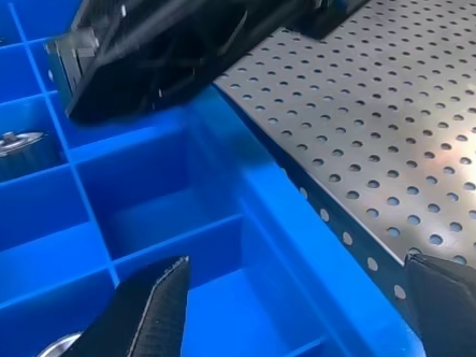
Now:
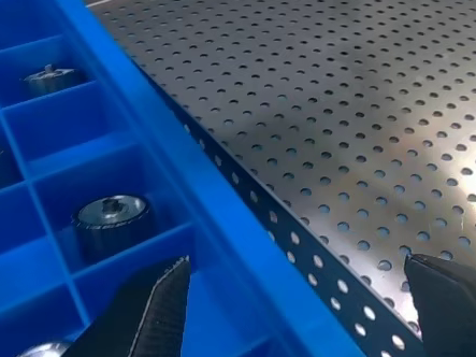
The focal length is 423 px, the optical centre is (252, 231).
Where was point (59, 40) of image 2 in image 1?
hidden
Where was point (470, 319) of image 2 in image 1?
on the gripper
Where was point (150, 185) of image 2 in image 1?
[199, 174]
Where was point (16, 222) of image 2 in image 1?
[56, 205]
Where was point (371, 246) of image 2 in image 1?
hidden
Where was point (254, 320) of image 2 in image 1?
[306, 321]
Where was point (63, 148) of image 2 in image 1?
[106, 137]
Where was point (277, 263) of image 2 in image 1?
[339, 260]
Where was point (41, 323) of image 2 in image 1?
[78, 310]
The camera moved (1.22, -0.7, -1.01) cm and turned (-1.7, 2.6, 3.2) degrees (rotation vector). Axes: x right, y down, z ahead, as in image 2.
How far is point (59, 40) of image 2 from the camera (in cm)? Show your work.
In image 1: hidden, so can't triangulate
Depth by eye ≈ 24.1 cm
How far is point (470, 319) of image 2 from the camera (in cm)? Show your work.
In image 1: it moves with the camera, so can't triangulate
Depth by eye ≈ 7.4 cm
